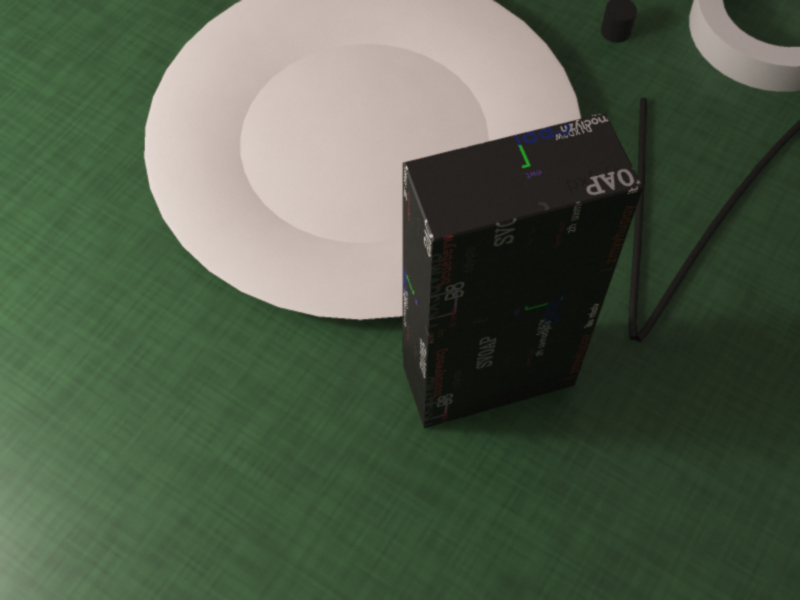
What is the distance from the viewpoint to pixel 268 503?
544mm

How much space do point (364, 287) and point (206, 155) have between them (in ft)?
0.446

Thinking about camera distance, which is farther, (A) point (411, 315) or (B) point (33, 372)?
(B) point (33, 372)

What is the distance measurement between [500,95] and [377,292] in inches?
6.49

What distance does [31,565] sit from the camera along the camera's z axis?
529 mm

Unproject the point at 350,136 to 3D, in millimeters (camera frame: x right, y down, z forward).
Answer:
(-31, -102, 654)

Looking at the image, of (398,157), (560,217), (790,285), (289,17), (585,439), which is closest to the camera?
(560,217)

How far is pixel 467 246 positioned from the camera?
410mm

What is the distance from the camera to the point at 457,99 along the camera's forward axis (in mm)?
668

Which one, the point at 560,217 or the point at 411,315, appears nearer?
the point at 560,217

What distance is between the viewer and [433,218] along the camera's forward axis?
1.324 feet

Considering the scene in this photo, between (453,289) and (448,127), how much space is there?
0.244 metres

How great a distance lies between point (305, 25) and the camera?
69.1 centimetres

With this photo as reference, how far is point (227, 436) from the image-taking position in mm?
562

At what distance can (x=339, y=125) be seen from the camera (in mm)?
659

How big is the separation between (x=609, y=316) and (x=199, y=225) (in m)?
0.242

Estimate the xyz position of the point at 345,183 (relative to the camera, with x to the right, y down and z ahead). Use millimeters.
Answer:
(-33, -71, 637)
